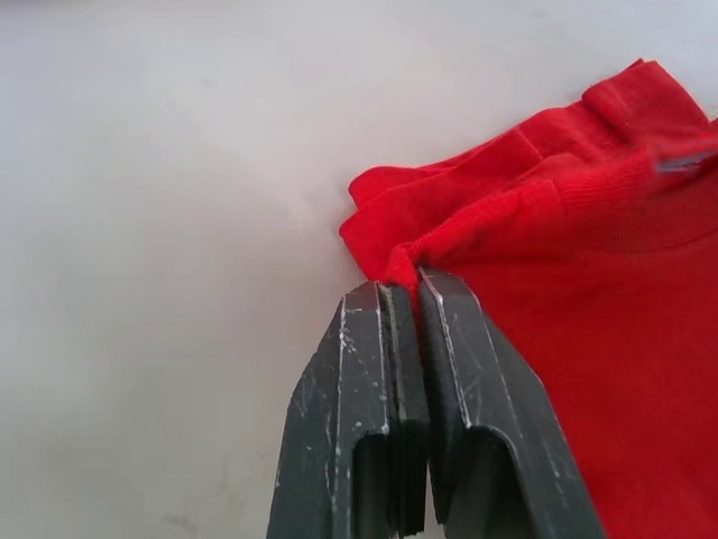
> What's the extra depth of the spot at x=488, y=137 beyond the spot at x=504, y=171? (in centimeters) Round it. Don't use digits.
three centimetres
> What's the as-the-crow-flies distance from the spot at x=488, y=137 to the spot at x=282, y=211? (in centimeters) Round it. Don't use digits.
eight centimetres
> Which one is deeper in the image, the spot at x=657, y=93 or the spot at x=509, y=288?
the spot at x=657, y=93
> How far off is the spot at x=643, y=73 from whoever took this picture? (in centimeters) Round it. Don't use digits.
eighteen centimetres
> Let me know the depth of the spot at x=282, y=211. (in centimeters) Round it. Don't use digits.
thirteen centimetres
